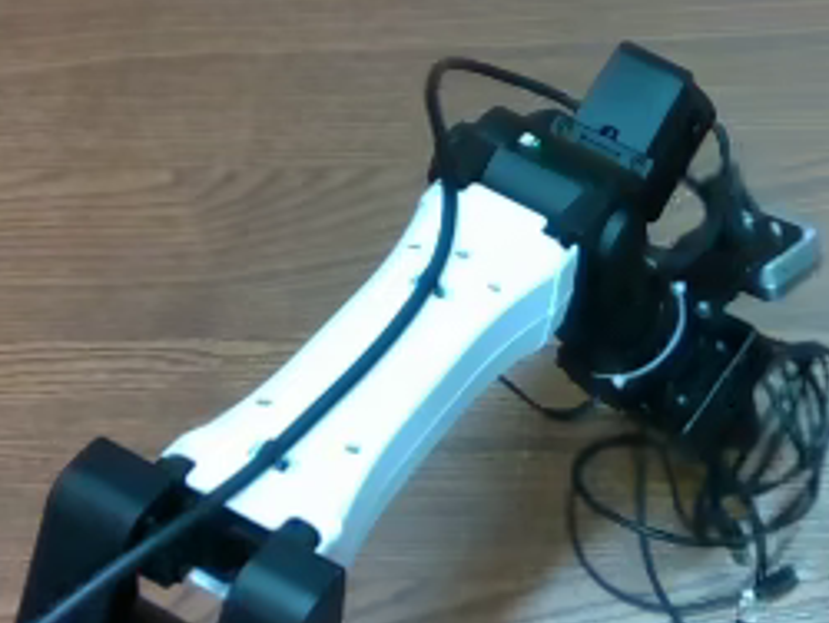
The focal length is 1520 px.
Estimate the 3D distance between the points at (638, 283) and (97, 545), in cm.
30.5
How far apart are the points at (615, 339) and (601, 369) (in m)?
0.026
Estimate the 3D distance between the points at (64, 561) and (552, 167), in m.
0.239
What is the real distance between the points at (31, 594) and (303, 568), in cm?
9.0
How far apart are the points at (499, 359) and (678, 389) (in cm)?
17.3
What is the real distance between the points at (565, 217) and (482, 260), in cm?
4.1
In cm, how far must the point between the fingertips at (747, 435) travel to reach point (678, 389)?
10.3
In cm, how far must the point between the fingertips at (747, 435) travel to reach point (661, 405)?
10.5
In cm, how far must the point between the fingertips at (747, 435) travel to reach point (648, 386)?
11.1
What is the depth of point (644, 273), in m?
0.701
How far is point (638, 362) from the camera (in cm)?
71.3
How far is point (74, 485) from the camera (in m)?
0.456
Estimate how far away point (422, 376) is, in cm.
51.6
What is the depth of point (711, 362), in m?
0.725
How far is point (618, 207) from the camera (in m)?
0.606
